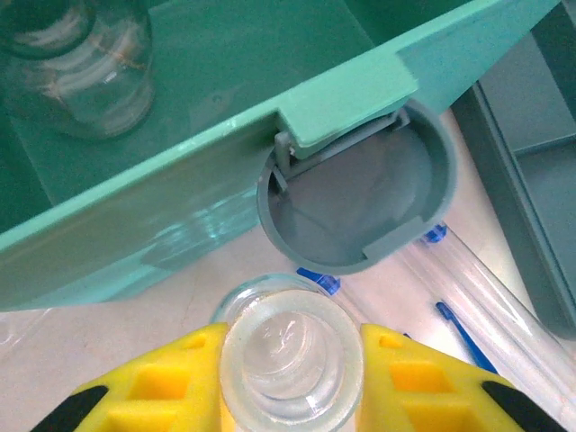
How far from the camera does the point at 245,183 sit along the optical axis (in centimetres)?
9.9

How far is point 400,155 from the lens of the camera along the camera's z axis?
0.09 meters

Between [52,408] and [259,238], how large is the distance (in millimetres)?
122

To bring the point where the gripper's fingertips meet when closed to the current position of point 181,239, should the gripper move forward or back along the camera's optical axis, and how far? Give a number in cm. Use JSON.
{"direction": "forward", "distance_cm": 2.7}

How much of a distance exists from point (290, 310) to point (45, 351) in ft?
0.49

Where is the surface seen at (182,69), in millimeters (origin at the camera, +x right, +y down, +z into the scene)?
(-60, -83, 200)

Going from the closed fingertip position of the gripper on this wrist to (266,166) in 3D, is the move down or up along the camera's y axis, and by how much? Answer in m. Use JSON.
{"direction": "up", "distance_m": 0.045}

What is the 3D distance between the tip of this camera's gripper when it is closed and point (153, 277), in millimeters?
87

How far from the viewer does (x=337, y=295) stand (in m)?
0.18

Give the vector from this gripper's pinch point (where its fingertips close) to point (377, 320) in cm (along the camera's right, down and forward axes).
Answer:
(4.3, 1.8, 8.5)

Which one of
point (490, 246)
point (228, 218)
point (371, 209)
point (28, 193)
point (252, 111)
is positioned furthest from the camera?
point (490, 246)

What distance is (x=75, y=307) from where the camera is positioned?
16.9 centimetres

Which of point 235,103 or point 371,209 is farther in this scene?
point 235,103

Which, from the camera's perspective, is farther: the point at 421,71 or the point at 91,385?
the point at 421,71

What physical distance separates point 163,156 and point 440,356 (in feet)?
0.22

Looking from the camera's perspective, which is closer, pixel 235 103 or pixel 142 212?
pixel 142 212

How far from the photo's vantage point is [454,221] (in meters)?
0.19

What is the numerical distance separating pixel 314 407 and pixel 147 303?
0.12m

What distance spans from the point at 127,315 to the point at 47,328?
3.7 cm

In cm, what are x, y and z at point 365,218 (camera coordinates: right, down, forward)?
(1.8, 0.1, 8.3)

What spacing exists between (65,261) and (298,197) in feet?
0.18

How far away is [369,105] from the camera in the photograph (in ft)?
0.21

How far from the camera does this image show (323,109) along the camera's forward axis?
6.4cm

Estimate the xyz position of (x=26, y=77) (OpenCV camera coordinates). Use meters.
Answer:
(-0.102, -0.054, 0.137)

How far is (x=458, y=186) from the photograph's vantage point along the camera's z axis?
198mm

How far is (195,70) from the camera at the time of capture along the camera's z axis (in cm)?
20.1

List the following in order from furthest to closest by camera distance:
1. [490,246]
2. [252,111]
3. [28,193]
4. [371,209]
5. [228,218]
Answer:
1. [490,246]
2. [28,193]
3. [228,218]
4. [371,209]
5. [252,111]
